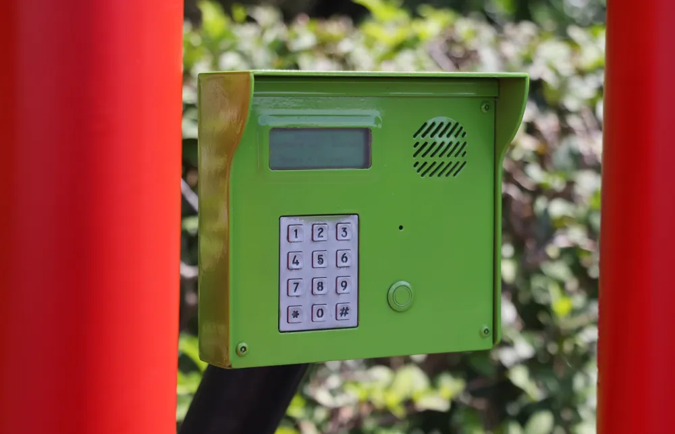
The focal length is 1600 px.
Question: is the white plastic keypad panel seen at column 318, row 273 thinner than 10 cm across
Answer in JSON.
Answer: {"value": true}

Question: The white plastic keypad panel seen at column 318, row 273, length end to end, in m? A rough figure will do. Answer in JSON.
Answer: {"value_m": 0.09}

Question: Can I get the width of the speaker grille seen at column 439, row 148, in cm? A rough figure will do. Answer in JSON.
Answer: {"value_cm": 5}

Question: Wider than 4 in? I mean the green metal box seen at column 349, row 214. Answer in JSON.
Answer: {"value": true}

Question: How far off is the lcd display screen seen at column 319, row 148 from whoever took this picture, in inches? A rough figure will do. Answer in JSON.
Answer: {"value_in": 51}

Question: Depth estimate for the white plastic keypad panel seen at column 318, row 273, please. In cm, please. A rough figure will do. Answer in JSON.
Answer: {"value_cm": 130}

